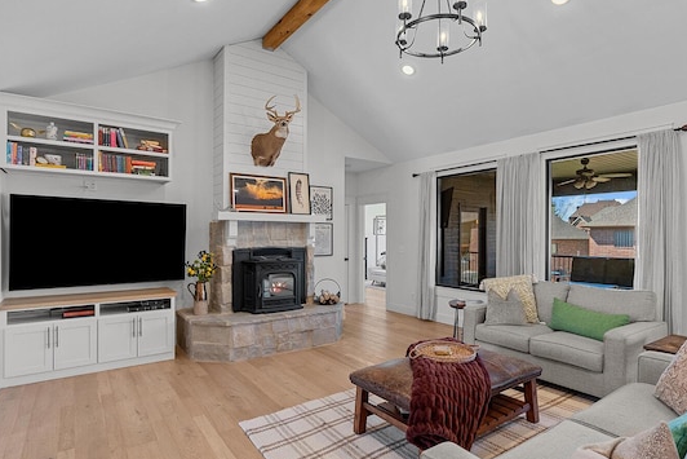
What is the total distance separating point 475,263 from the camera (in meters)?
6.04

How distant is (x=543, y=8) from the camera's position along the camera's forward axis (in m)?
3.66

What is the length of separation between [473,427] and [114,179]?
4.26 m

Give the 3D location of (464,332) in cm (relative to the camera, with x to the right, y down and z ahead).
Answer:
(127, 109, 427)

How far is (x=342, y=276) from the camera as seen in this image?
714 cm

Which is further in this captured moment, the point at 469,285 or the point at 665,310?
the point at 469,285

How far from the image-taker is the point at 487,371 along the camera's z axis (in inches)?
99.4

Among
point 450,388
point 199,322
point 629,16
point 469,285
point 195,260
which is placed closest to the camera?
point 450,388

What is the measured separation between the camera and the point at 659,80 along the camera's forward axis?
381 cm

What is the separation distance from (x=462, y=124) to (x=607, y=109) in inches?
64.3

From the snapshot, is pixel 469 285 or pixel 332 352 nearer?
pixel 332 352

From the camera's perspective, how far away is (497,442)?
2.61 m

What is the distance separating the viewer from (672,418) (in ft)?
6.50

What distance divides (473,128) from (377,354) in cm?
313

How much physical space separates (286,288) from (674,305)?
12.9ft

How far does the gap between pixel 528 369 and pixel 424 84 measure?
3.59 metres

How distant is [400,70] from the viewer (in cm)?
502

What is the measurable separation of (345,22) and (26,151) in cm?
353

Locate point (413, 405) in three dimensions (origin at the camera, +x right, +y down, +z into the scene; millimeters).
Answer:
(384, 958, 2202)

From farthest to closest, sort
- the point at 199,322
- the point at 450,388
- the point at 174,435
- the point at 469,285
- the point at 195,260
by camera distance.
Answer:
the point at 469,285, the point at 195,260, the point at 199,322, the point at 174,435, the point at 450,388

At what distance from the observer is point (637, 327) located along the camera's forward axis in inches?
130

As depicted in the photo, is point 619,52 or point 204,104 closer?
point 619,52

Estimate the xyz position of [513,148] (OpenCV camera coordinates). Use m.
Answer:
(2.17, -1.03, 5.30)
